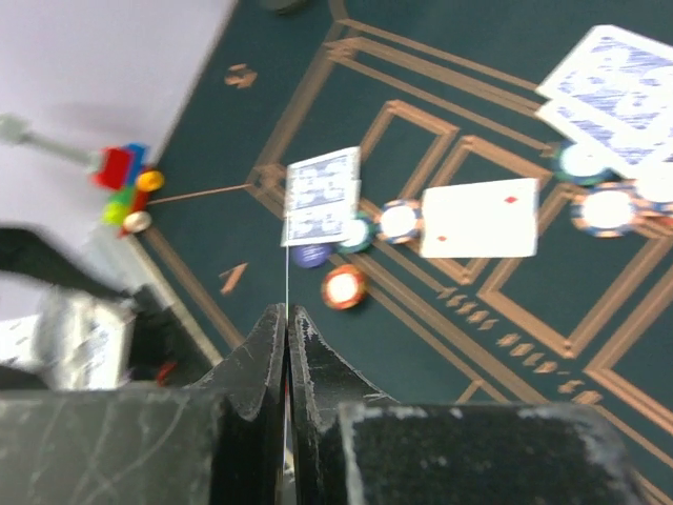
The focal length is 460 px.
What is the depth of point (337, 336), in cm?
45.3
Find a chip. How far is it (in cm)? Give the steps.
Position in the image: (606, 216)
Endpoints: (593, 188), (617, 235)
Apparent size = √((617 - 593)² + (235 - 188)²) = 53 px
Real size ≈ 3.7 cm
Distance = focal length × real size / apparent size = 460 × 3.7 / 53 = 32.1 cm
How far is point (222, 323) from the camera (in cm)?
55.9
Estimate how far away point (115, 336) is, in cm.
25.0
